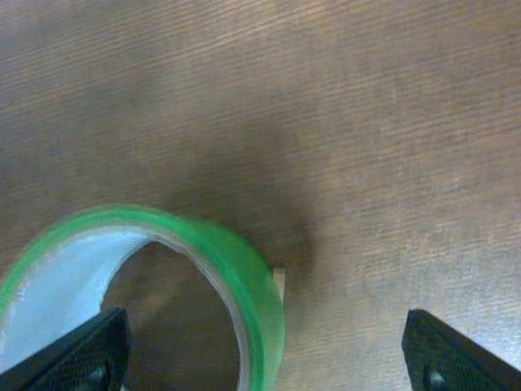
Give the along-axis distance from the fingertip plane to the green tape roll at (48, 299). Something like 1.9 centimetres.
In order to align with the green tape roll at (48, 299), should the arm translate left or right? The answer is left.
